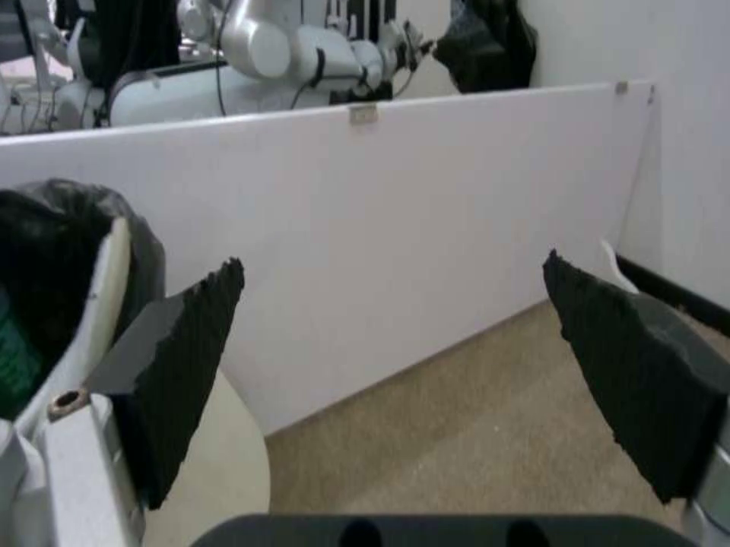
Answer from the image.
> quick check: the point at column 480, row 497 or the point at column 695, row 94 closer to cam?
The point at column 480, row 497
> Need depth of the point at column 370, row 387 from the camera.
73 centimetres
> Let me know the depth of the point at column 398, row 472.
61 centimetres
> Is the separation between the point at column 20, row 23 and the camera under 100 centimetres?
No
